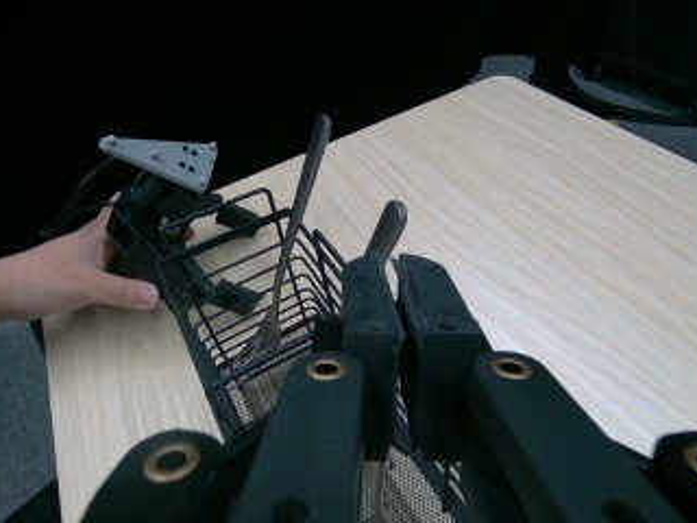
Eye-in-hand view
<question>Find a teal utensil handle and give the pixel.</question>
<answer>not visible</answer>
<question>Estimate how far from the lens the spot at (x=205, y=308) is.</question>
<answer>40 cm</answer>
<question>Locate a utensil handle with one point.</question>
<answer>(x=386, y=232)</answer>
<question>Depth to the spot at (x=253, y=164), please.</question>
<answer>129 cm</answer>
